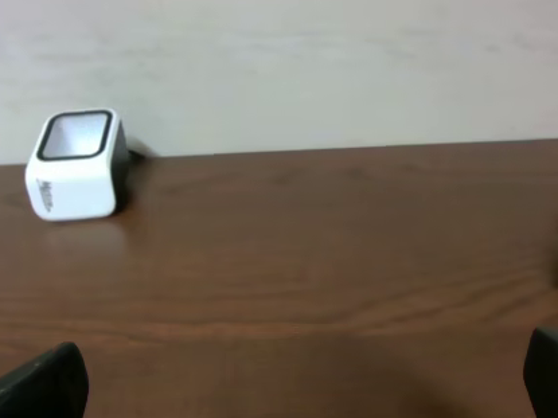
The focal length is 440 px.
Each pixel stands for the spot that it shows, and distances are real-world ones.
- Please determine how far apart the spot at column 123, row 278 and the spot at column 53, row 75 are.
- 303 mm
- Out of the spot at column 8, row 203 and the spot at column 123, row 278, which one is the farther away?
- the spot at column 8, row 203
- Which is more close to camera, the spot at column 304, row 415 or the spot at column 551, row 43?
- the spot at column 304, row 415
- Looking at this photo, what's the depth of the spot at column 480, row 97?
- 567 mm
- Work out how far the spot at column 539, row 82 is from the spot at column 304, row 415.
- 531 mm
- What depth does the camera see the spot at column 53, row 75 at?
- 541 mm
- I'd like the distance from the camera to the spot at column 539, row 82.
- 560 mm
